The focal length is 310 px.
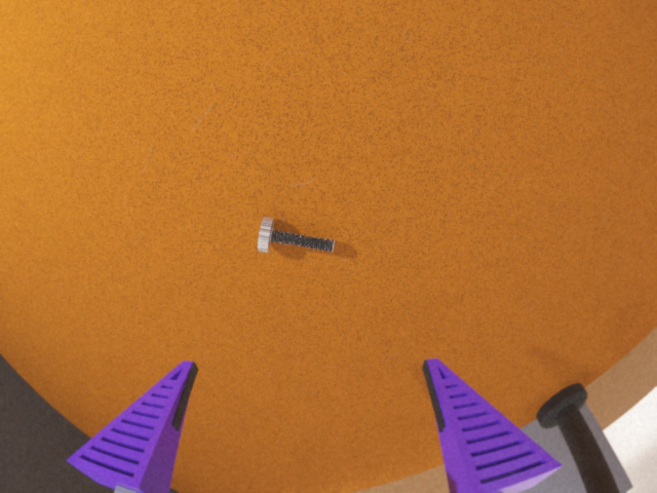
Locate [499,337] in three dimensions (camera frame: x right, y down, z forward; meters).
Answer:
(0.171, 0.091, 0.265)

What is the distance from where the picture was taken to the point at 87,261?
0.744 ft

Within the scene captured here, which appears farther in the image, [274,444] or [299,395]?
[274,444]

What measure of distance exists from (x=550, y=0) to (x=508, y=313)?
10.85 inches

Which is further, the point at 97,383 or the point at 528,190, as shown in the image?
the point at 97,383

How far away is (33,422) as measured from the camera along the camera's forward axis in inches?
12.19

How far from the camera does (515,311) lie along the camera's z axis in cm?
25.2

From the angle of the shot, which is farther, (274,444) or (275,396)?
(274,444)

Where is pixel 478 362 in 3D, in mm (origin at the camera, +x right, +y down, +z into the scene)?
(157, 121, 279)

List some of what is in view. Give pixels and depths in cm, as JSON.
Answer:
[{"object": "bolt", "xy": [292, 238], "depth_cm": 20.1}]

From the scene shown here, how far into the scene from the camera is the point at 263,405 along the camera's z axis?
0.305 m

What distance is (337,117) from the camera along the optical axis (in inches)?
7.18

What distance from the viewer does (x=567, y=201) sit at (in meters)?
0.204

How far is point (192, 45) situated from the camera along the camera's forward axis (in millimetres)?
158

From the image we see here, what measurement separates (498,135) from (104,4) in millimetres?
310

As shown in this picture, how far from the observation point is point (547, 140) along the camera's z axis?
0.183 metres

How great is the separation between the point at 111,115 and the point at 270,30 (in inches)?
5.19

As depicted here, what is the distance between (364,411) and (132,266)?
11.05 inches
